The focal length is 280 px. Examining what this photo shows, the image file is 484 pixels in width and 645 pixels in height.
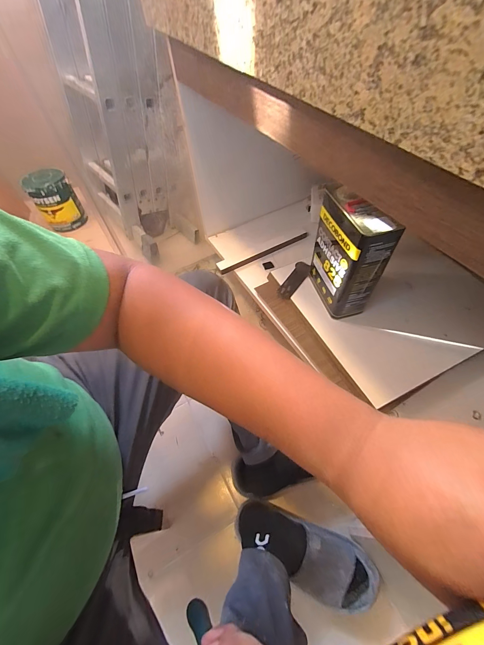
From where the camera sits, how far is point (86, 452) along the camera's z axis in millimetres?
273

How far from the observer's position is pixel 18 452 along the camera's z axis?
0.495ft

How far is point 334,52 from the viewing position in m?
0.246

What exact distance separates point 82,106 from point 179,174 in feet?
1.390

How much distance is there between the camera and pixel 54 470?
237mm

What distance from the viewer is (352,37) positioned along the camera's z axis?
228 millimetres

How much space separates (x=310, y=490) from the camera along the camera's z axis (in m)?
0.623

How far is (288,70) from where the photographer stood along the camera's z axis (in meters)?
0.299

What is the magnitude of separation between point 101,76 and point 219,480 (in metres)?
1.127

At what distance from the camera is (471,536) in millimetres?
105

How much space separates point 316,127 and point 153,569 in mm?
828

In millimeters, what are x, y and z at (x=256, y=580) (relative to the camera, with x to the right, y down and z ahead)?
(22, 393, 409)

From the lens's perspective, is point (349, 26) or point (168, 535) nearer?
point (349, 26)

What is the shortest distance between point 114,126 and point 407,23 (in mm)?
1004

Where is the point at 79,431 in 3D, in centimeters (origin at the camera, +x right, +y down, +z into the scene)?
(-16.2, 11.0, 27.6)

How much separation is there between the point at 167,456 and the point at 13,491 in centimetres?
52.1

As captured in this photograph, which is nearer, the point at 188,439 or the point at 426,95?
the point at 426,95

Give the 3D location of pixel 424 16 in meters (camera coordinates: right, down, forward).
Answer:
(0.117, -0.195, 0.183)

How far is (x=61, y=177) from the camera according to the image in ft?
4.013

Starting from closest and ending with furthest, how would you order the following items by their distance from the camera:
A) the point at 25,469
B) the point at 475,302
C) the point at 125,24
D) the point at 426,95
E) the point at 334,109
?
1. the point at 426,95
2. the point at 25,469
3. the point at 334,109
4. the point at 475,302
5. the point at 125,24

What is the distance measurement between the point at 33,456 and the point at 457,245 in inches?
16.22

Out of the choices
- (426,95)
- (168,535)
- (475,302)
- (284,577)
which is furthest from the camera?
(475,302)

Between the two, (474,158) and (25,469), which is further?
(25,469)
